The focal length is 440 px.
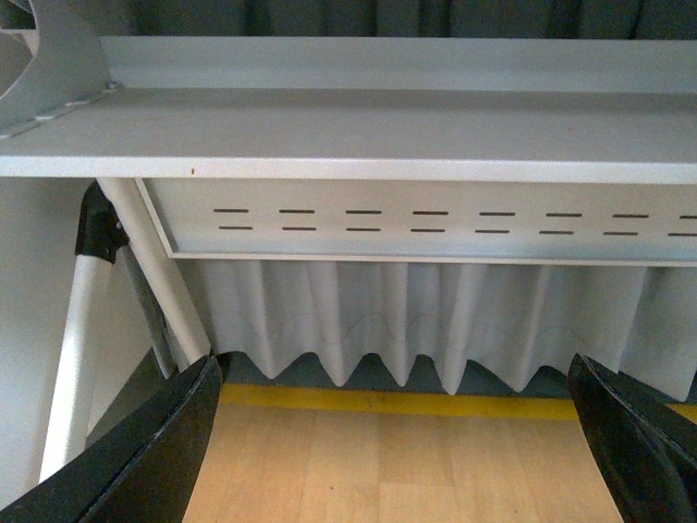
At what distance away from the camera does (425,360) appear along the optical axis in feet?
2.701

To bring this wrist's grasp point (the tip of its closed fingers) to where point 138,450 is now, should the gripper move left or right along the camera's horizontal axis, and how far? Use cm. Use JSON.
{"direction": "left", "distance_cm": 4.3}

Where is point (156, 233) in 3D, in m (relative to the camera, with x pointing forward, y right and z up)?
(0.570, -0.252, 0.045)

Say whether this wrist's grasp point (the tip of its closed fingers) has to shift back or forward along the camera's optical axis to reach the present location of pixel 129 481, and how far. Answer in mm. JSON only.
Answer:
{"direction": "back", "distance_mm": 36}

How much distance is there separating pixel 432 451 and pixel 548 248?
1.235 ft

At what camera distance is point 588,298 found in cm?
71.6

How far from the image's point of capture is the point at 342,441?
736 millimetres

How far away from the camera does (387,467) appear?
699 mm

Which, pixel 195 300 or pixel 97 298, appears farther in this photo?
pixel 195 300

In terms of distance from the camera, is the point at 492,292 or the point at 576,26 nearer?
the point at 576,26

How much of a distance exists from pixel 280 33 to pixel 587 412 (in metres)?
0.617

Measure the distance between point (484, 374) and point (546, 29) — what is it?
0.587 meters

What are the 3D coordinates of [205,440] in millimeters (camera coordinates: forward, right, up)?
(91, -30, -36)

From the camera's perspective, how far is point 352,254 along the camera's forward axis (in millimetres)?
617

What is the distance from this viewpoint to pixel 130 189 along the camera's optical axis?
505 millimetres

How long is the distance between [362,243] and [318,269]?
0.094m

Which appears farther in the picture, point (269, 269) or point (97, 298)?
point (269, 269)

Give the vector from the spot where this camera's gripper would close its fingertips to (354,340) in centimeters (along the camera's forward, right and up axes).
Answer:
(70.0, 0.3, -11.2)

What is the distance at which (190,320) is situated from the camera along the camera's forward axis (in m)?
0.634

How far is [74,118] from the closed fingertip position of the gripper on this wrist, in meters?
0.479

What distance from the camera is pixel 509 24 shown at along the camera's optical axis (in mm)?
558

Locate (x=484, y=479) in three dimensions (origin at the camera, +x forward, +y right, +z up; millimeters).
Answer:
(681, 214, -334)

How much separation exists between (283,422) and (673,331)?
2.138 feet

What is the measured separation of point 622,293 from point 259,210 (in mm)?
600

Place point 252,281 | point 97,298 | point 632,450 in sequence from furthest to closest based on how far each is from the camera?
point 252,281
point 97,298
point 632,450

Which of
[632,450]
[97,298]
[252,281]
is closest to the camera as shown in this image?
[632,450]

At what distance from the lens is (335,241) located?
24.19 inches
